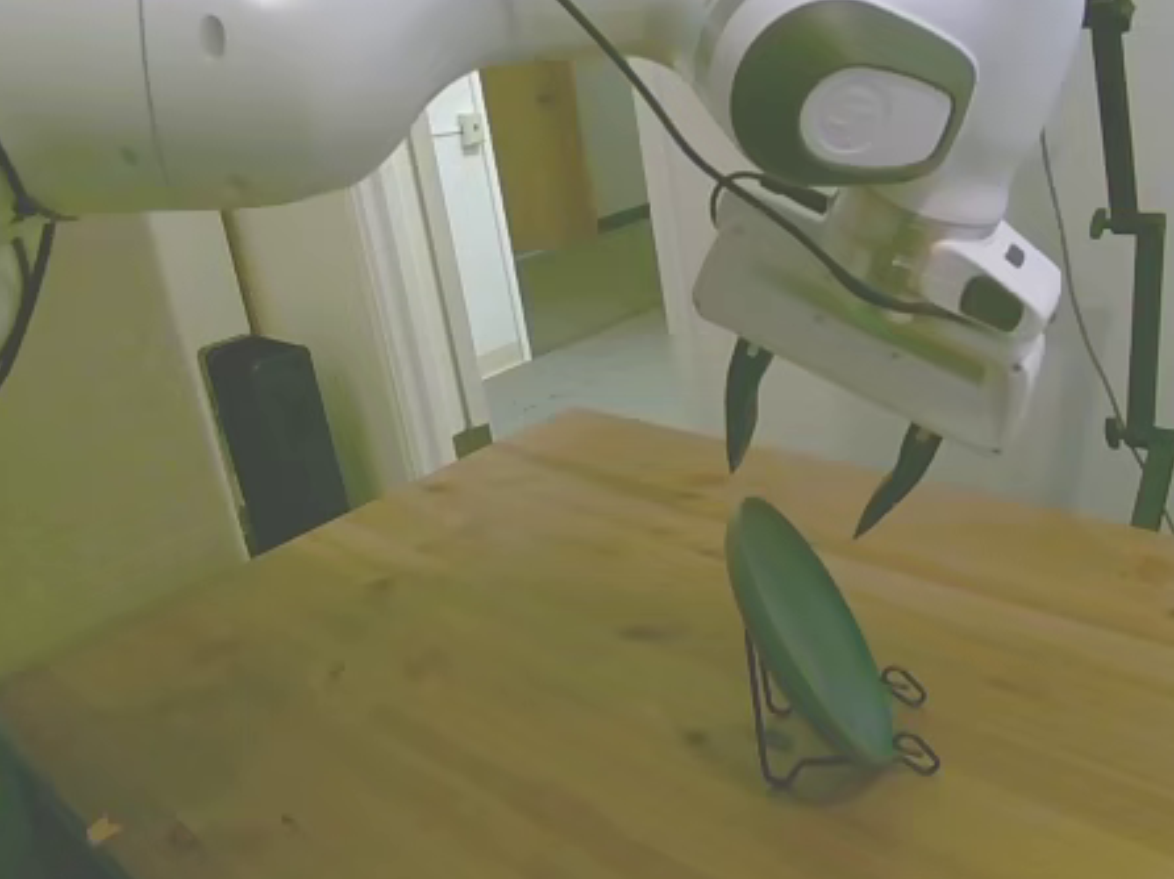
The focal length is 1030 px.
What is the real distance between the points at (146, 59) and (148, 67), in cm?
0.3
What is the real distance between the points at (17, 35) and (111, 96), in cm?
3.1
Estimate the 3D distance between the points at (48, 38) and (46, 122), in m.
0.027
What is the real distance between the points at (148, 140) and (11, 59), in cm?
4.4
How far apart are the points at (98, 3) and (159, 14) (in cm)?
3.1
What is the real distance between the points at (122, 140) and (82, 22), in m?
0.039
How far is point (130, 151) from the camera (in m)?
0.349
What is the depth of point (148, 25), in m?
0.339
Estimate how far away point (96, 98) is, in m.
0.336
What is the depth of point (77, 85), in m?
0.333
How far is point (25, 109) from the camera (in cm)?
33.2
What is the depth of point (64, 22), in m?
0.330
